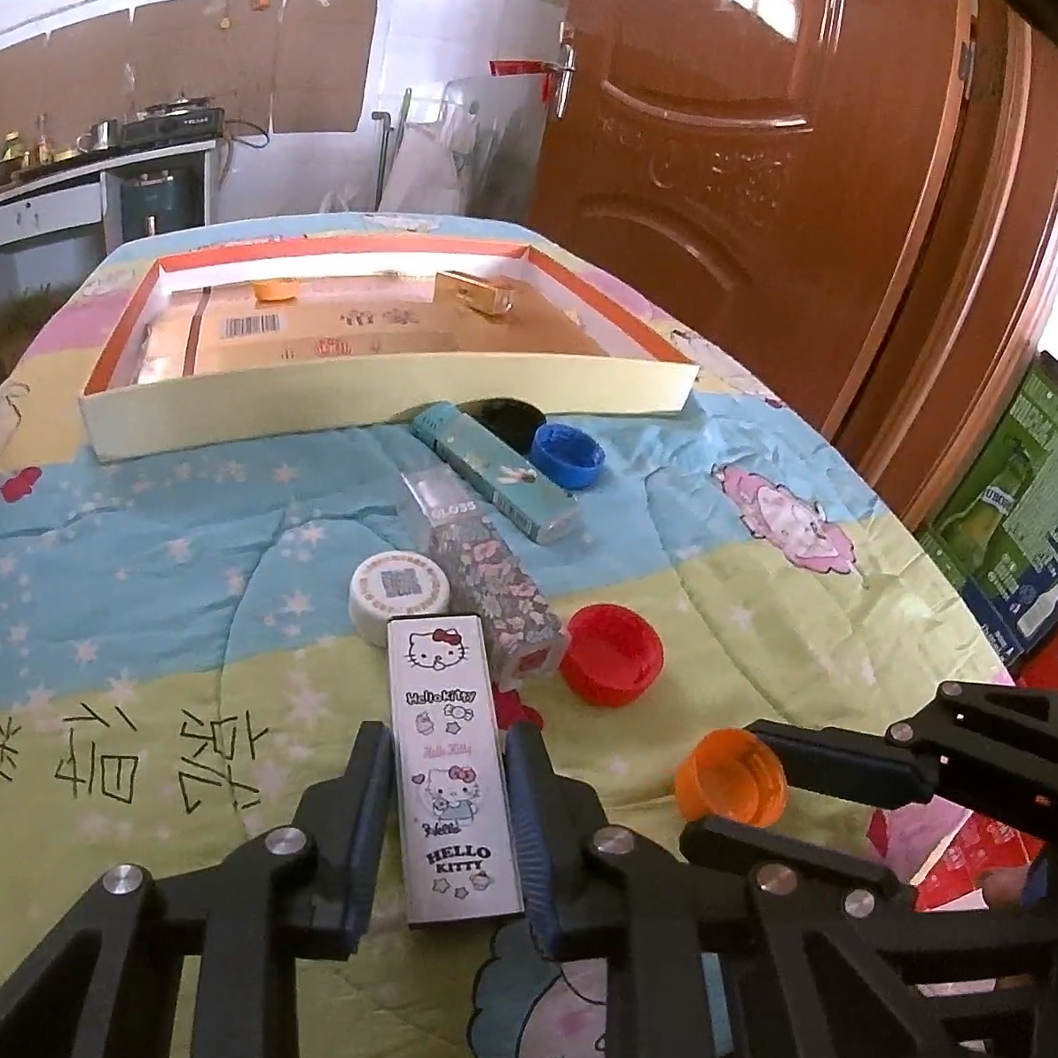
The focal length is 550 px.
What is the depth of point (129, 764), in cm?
11.8
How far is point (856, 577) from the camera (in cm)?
21.4
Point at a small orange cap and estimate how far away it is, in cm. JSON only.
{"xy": [734, 779], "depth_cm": 12.7}
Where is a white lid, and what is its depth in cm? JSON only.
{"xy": [390, 586], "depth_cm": 15.7}
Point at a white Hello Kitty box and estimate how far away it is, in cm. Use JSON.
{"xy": [454, 826], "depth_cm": 10.9}
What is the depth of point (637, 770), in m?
0.140
